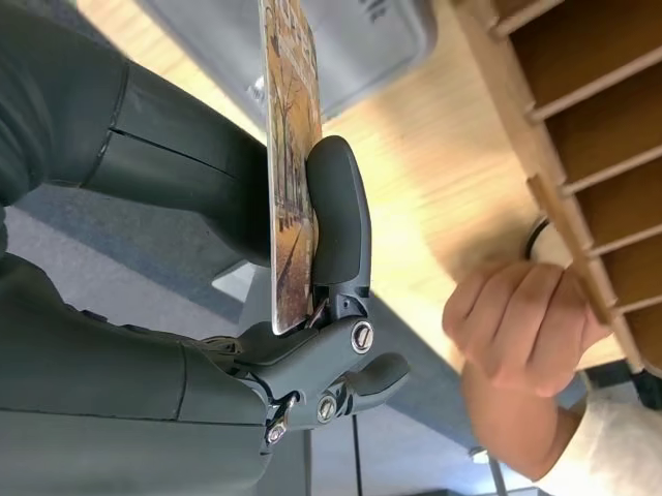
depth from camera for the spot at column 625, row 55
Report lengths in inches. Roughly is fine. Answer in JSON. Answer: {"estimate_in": 5}
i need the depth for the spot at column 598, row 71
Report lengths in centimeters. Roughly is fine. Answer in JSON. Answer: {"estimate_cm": 12}
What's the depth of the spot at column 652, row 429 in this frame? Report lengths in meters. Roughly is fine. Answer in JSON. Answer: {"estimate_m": 0.49}
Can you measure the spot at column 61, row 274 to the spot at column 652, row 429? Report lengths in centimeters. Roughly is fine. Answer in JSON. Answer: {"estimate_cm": 163}
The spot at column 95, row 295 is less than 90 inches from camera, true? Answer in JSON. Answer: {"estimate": true}
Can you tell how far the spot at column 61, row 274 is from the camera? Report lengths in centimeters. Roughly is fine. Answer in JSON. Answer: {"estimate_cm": 149}
